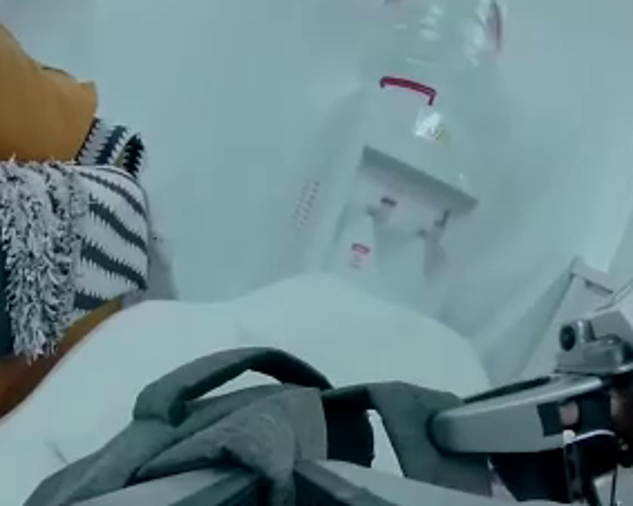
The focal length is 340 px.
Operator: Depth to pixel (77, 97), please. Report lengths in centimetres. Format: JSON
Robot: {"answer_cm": 50.8}
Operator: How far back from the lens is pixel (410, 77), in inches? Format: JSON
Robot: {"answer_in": 23.8}
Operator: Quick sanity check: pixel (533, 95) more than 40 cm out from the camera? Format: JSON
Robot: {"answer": true}
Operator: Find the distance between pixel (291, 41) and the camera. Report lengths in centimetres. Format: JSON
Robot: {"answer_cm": 76.9}
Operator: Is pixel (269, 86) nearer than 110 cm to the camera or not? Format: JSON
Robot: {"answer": true}
